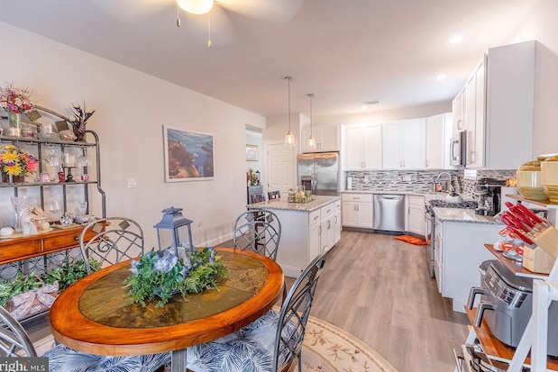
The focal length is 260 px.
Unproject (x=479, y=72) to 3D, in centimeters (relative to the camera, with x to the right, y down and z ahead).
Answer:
(183, -104, 239)

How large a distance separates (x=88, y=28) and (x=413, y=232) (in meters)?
5.66

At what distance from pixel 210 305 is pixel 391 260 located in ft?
10.9

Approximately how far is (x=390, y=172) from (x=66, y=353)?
589cm

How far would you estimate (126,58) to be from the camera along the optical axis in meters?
2.96

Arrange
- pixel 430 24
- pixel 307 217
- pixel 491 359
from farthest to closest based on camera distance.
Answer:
pixel 307 217 → pixel 430 24 → pixel 491 359

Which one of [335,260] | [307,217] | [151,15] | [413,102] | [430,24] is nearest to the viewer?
[151,15]

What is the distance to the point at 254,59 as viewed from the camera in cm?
303

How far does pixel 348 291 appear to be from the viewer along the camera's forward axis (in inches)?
112

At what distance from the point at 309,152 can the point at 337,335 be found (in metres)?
4.39

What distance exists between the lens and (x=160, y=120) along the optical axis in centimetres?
366

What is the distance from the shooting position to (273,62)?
3123 millimetres

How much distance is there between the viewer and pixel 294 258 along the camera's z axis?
330 centimetres

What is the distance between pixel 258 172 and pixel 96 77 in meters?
5.77

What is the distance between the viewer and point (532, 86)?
206cm

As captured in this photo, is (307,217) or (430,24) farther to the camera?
(307,217)

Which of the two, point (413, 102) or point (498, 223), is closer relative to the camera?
point (498, 223)

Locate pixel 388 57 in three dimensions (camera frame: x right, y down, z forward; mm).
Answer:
(1282, -1505, 3028)

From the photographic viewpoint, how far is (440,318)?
7.65 ft

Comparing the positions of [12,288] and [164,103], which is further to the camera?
[164,103]

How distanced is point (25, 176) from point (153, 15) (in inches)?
68.2

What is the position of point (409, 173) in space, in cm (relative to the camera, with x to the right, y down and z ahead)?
(283, -27, 564)

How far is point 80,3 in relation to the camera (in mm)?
1967
